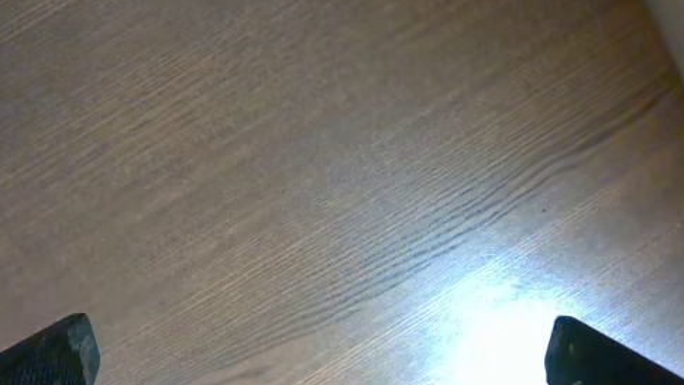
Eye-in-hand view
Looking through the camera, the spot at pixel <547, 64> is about 0.329 m away.
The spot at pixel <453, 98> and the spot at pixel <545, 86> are 0.069 m apart.
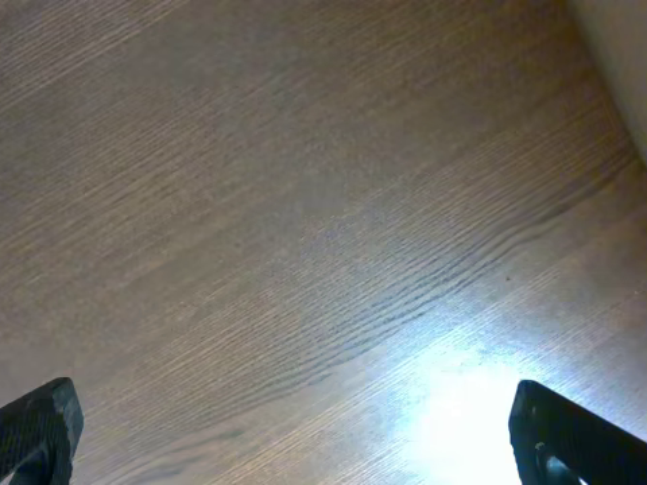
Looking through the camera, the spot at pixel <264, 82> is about 0.302 m away.
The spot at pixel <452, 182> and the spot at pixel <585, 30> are 0.155 m apart.
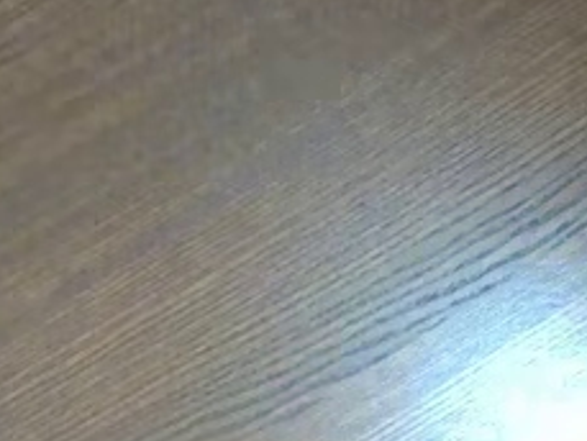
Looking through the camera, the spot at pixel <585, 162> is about 0.333 m away.
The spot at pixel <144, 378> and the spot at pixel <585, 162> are 0.190 m apart.
